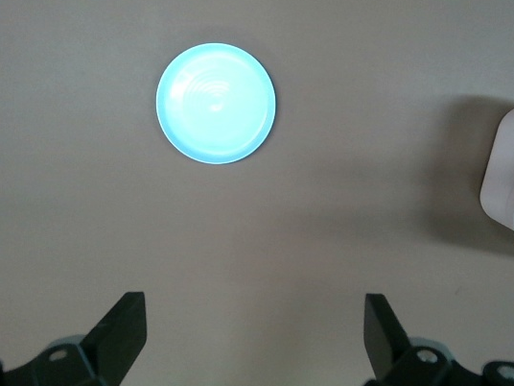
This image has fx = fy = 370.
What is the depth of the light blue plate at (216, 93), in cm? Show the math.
Real size ≈ 18.5 cm
Edge pixels: (216, 43), (216, 163)
Apparent size = 163 - 43 = 120 px
Depth = focal length × real size / apparent size = 370 × 18.5 / 120 = 57.0 cm
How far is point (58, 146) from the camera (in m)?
0.60
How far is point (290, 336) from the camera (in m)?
0.66
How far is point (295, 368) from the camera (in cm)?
67.4
